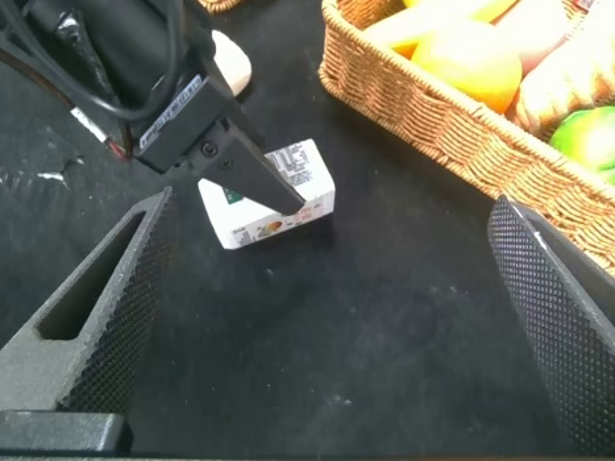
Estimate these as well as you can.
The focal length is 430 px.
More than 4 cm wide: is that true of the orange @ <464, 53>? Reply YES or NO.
YES

